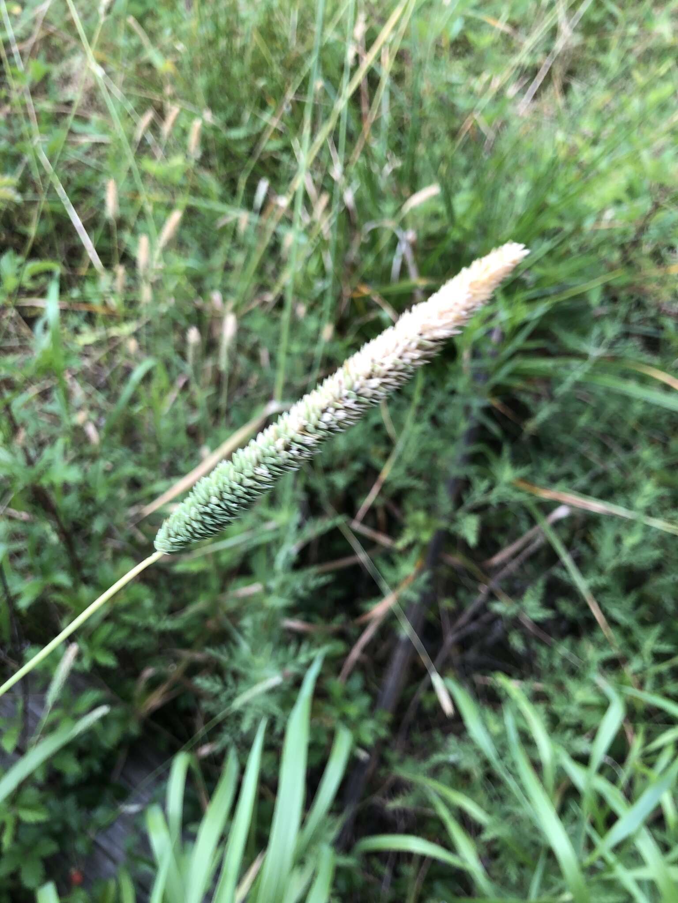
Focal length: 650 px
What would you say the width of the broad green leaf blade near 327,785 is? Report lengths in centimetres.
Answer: 0.9 centimetres
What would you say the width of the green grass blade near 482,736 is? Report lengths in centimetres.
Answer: 1.0 centimetres
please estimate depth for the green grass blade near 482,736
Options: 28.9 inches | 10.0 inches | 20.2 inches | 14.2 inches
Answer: 14.2 inches
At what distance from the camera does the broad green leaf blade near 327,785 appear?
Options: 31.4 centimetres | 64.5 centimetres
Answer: 31.4 centimetres
